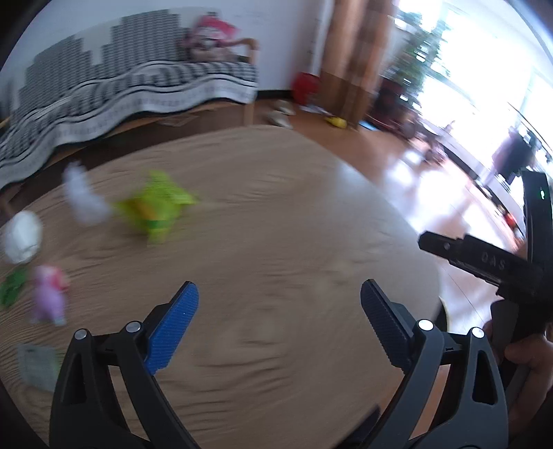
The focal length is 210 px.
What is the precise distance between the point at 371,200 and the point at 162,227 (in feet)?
1.077

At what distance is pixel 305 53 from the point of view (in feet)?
5.524

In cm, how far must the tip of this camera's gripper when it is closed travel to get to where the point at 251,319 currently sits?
8.9

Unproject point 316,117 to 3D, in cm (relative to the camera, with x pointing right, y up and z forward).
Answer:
(35.7, 96.8, 175.3)

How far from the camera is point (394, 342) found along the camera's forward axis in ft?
0.213

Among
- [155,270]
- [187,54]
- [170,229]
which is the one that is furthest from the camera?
[187,54]

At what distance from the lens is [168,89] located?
2.329ft

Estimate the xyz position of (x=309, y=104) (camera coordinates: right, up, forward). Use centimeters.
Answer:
(33.5, 125.0, 195.4)

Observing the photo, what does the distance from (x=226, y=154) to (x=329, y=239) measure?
9.19 inches

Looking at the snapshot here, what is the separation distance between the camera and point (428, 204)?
1210 mm

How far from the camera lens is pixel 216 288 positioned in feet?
0.675

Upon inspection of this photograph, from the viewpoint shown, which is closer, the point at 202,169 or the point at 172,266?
the point at 172,266

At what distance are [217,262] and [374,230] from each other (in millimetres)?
230

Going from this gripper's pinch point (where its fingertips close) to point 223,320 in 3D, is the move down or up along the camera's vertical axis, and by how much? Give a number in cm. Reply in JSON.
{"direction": "down", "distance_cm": 5.9}

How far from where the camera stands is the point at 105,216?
0.230 metres

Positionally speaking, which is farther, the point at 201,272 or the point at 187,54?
the point at 187,54

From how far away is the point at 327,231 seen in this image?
0.930ft

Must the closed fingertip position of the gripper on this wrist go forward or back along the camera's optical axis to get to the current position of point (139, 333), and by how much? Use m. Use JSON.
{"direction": "back", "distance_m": 0.072}

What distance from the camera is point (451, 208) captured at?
1.279 m

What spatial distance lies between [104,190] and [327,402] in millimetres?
414

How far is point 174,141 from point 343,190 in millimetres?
341

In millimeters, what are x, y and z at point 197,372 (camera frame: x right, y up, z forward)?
(-73, -134, 147)

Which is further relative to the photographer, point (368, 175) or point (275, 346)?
point (368, 175)

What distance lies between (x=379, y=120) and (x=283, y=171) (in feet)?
7.319

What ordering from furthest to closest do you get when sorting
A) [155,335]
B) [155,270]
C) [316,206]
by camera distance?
[316,206], [155,270], [155,335]

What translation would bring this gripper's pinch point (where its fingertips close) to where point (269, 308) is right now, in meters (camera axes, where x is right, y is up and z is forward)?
(-0.008, -0.051, 0.072)

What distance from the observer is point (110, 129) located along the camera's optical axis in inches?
25.38
